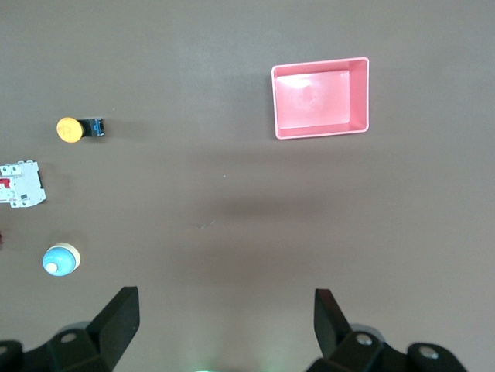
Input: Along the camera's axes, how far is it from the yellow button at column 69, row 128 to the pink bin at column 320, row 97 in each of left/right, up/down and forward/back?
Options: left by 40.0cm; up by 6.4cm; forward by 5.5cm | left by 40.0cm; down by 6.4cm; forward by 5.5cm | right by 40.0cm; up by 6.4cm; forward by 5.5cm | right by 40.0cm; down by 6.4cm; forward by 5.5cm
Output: right by 40.0cm; up by 6.4cm; forward by 5.5cm
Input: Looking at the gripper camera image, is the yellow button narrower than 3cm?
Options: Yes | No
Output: No
